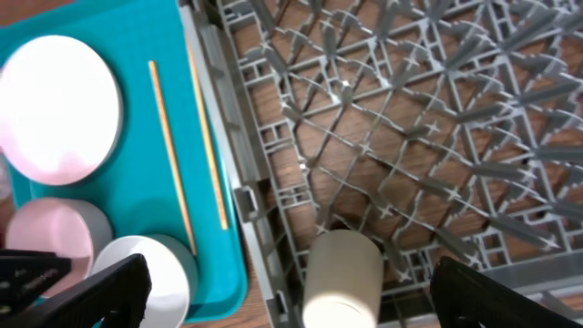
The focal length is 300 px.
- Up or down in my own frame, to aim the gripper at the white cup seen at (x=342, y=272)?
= down
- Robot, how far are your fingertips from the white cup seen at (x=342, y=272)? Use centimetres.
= 15.4
